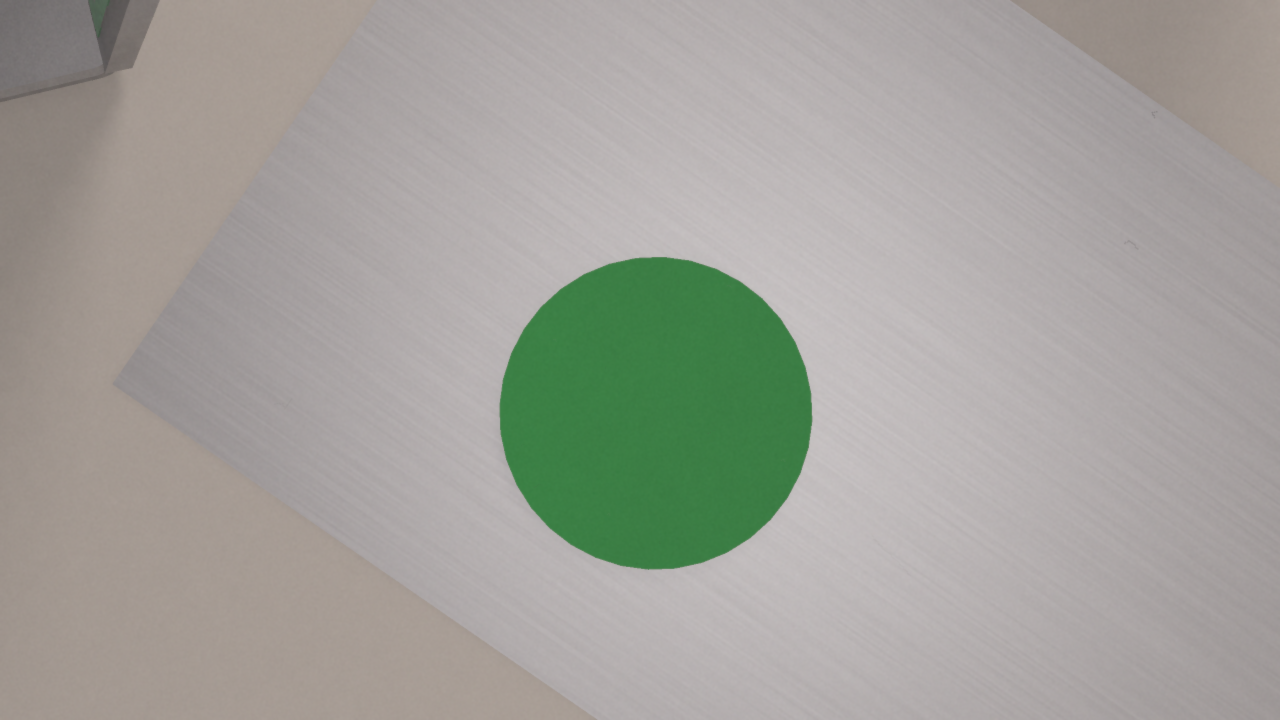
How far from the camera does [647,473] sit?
2.594 ft

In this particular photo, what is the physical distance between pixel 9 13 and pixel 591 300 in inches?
7.27

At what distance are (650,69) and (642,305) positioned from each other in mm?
68

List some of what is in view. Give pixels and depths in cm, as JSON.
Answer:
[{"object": "coaster", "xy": [655, 413], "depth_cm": 79.0}]

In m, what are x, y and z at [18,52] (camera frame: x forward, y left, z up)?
(0.781, 0.177, 0.088)

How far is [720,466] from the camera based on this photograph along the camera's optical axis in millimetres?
791

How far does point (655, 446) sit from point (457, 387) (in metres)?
0.060

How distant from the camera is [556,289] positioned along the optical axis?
794 millimetres

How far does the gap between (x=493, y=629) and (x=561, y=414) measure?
2.59 inches

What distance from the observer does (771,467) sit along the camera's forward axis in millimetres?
791

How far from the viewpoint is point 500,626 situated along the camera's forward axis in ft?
2.611

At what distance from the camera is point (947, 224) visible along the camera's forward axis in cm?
79.3

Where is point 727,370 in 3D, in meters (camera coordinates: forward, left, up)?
(0.790, -0.025, -0.003)

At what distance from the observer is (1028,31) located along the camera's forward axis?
792 millimetres

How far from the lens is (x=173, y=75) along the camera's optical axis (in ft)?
2.602
